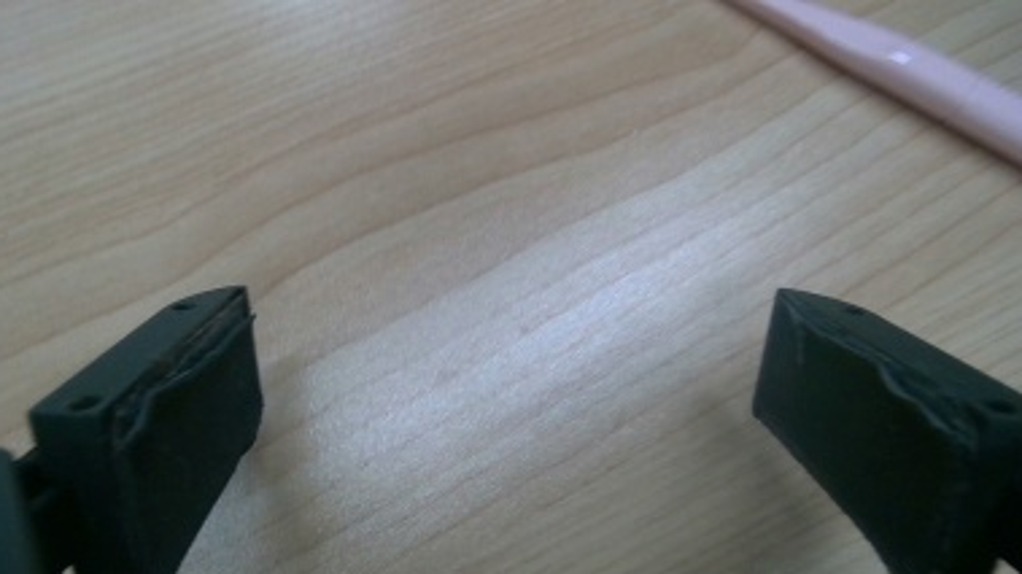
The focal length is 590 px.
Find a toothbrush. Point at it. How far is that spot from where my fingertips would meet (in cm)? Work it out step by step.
Where the fingertips would meet: at (524, 334), depth ≈ 11.2 cm
Toothbrush: at (926, 74), depth ≈ 13.3 cm
Forward = object depth − fingertip depth = 13.3 − 11.2 = 2.1 cm
Right of the fingertips ≈ 9.4 cm
Down from the fingertips ≈ -5.9 cm
Straight-line distance = √(forward² + right² + down²) = √(2.1² + 9.4² + (-5.9)²) = 11.3 cm
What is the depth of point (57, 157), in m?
0.12
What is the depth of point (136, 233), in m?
0.12
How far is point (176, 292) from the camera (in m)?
0.11
